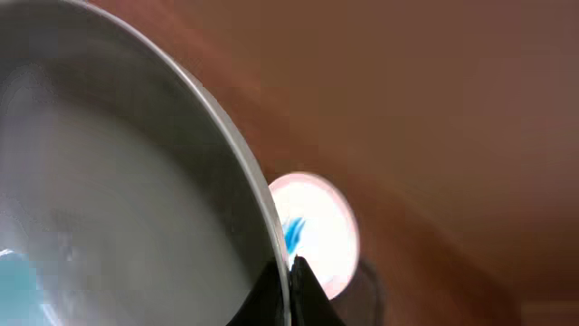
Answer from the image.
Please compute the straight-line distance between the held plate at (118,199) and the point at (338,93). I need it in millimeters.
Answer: 460 mm.
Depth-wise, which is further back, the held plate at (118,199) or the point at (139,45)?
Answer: The held plate at (118,199).
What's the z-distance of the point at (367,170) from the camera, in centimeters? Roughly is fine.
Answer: 64 cm.
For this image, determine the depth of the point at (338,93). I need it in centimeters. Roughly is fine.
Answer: 53 cm.
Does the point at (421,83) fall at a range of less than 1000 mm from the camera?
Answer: Yes.
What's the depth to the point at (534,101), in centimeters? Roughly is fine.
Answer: 44 cm.
